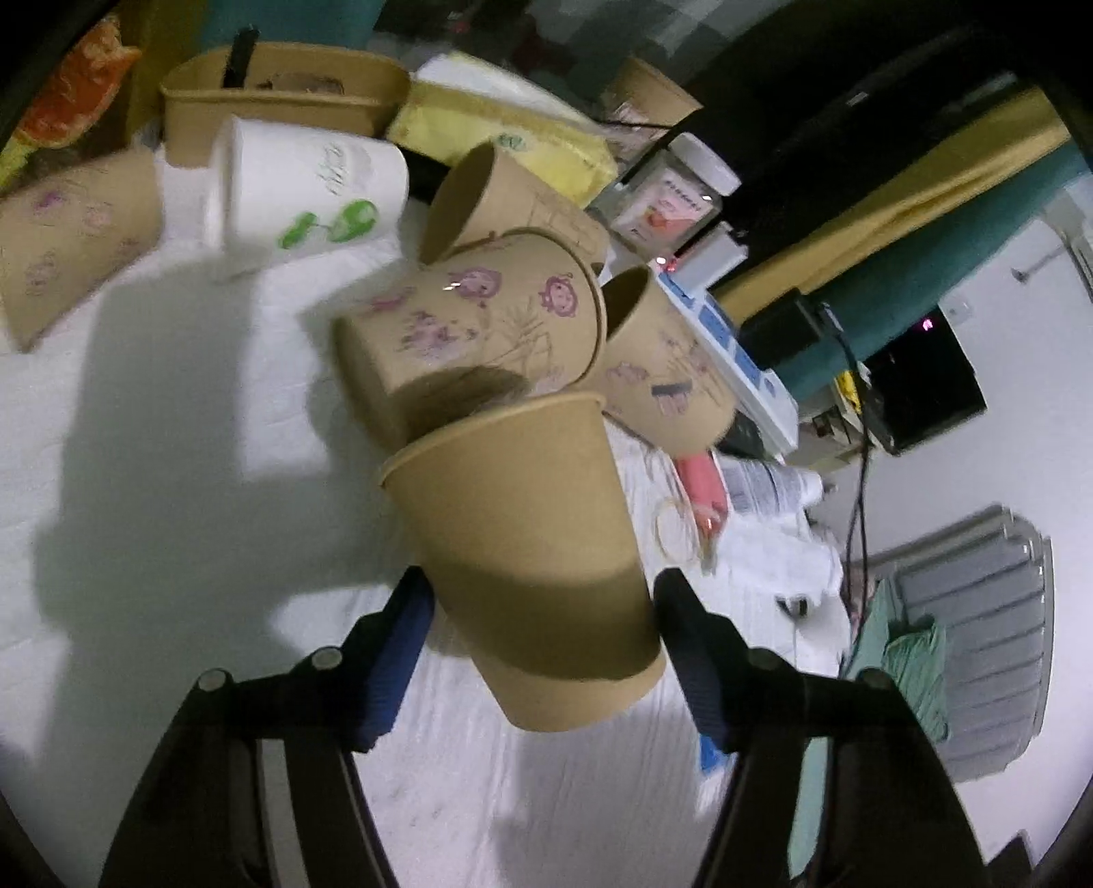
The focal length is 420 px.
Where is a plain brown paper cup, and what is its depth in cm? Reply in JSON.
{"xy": [510, 501], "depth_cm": 9.4}
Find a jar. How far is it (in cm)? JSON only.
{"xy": [681, 186], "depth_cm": 27.6}
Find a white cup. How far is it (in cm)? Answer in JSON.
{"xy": [290, 192], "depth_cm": 11.3}
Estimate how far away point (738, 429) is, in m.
0.280
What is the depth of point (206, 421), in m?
0.118
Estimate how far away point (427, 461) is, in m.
0.094
